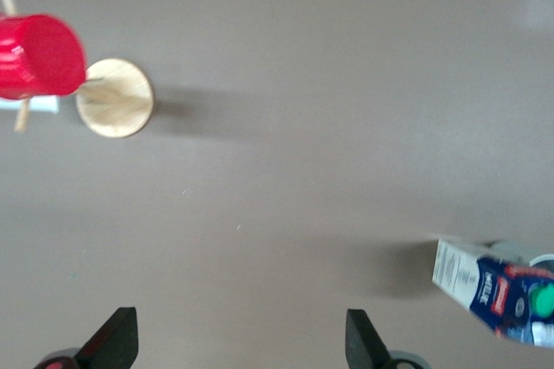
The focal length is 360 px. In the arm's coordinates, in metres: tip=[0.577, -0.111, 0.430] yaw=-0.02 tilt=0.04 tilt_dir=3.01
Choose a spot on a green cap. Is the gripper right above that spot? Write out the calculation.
Green cap: at (540, 307)
Where the gripper would land: (268, 211)
Offset right in the picture ~ 0.308 m
Offset up in the picture ~ -0.087 m
Picture right, in the arm's axes = (cos(yaw), sin(yaw)) = (cos(-0.02), sin(-0.02)) = (1.000, -0.020)
Picture up, in the arm's axes = (-sin(yaw), cos(yaw)) = (0.020, 1.000)
Move = offset right * picture right + offset up * picture up = 0.308 * (1.000, -0.020) + (-0.087) * (0.020, 1.000) = (0.306, -0.093) m
Target = tip + move = (0.577, -0.111) + (0.306, -0.093) = (0.883, -0.204) m
Length of the move = sqrt(0.306**2 + (-0.093)**2) = 0.320 m
Lined up (within 0.02 m)? 0.320 >= 0.02, so no
